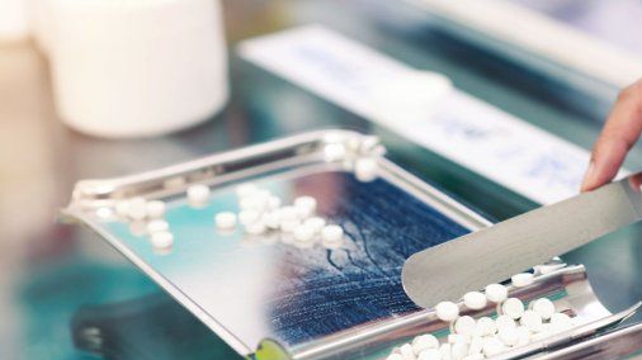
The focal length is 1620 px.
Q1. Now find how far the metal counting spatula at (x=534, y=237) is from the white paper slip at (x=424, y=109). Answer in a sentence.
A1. distance from the white paper slip at (x=424, y=109) to the metal counting spatula at (x=534, y=237) is roughly 20.3 cm

